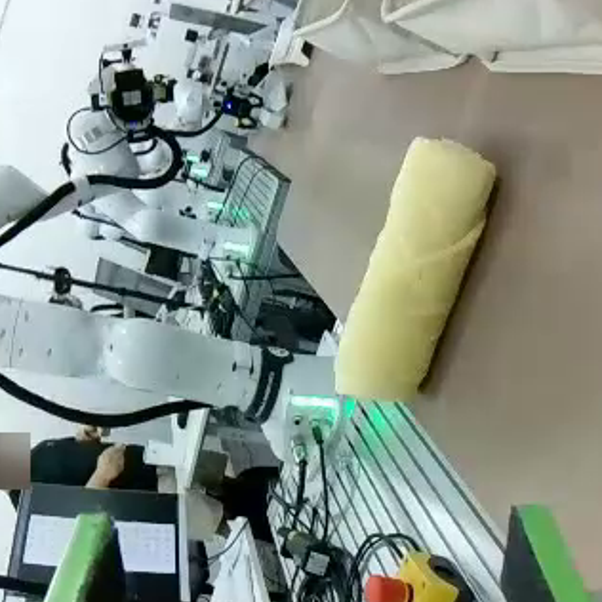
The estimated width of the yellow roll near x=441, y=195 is 0.076 m.
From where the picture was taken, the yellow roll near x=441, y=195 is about 0.527 m away.
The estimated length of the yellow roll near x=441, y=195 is 0.217 m.
